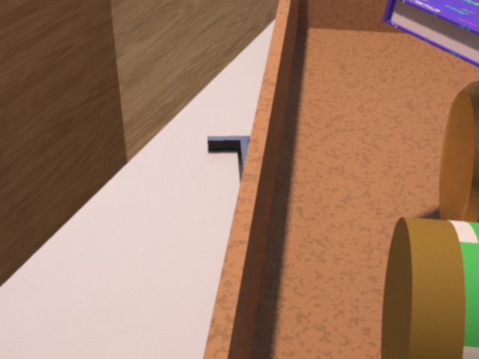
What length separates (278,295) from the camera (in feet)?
0.926

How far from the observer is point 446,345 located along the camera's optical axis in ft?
0.634

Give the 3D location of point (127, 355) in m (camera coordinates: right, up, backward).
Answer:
(-0.043, -0.067, -0.259)

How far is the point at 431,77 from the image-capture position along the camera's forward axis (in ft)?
1.471

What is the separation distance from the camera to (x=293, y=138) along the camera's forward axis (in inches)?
15.11

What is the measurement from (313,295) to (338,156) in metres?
0.108

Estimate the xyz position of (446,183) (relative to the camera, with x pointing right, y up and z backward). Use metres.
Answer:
(0.095, -0.002, -0.311)

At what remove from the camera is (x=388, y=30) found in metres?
0.508

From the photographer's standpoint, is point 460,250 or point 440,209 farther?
point 440,209

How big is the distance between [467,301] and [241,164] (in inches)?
7.03

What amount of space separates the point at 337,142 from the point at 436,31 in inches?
5.29

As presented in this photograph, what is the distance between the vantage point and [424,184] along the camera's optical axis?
1.143 ft

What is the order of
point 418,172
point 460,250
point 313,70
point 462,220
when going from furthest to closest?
point 313,70
point 418,172
point 462,220
point 460,250

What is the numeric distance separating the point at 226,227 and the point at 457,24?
0.141 meters

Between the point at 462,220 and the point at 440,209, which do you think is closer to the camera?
the point at 462,220

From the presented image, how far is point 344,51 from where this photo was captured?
0.480 m

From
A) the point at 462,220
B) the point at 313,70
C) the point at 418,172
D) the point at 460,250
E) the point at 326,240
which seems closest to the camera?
the point at 460,250

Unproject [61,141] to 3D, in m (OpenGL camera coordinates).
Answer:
(-0.237, 0.050, -0.907)

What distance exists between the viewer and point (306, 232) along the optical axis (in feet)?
1.037

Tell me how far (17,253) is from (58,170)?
0.400ft

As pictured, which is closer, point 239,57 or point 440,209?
point 440,209

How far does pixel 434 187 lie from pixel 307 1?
21.3 centimetres

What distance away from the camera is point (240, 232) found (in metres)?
0.203
